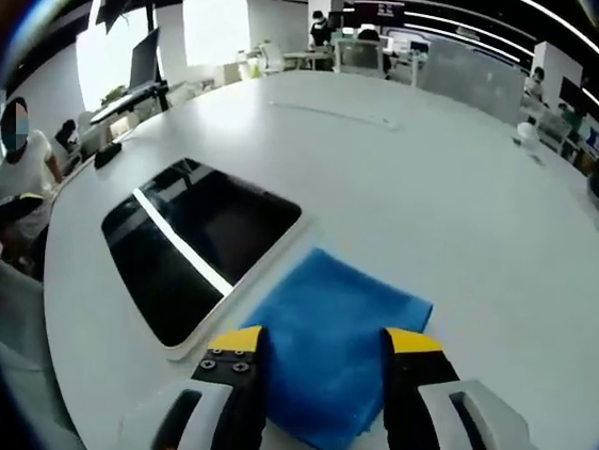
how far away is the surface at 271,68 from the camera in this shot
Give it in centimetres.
Depth: 293.6 cm.

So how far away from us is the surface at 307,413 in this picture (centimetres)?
8.1 cm or so.

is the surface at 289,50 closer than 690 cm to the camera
Yes.

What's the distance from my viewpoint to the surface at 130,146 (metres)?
Roughly 0.410 m from the viewpoint.

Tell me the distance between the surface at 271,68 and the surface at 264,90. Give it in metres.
Approximately 3.137 m.

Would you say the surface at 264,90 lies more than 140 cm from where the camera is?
No.

